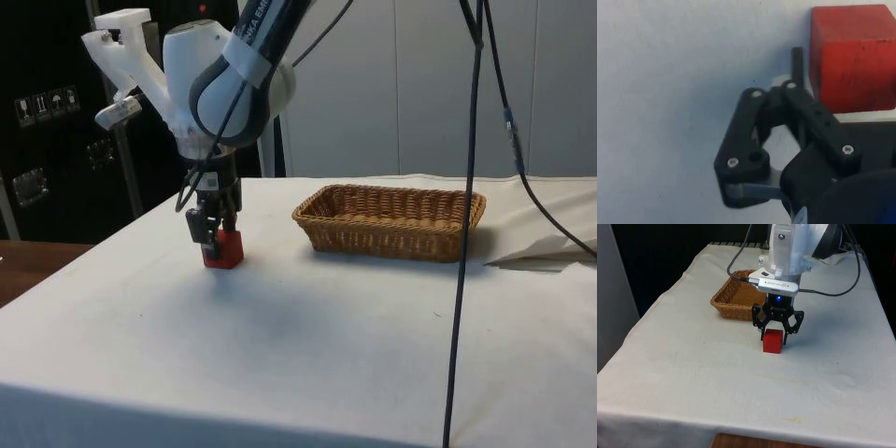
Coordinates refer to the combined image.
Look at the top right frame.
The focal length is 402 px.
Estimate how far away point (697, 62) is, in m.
0.270
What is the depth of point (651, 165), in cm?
31.7
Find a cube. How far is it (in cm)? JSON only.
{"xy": [857, 58], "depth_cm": 21.5}
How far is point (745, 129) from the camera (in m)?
0.169
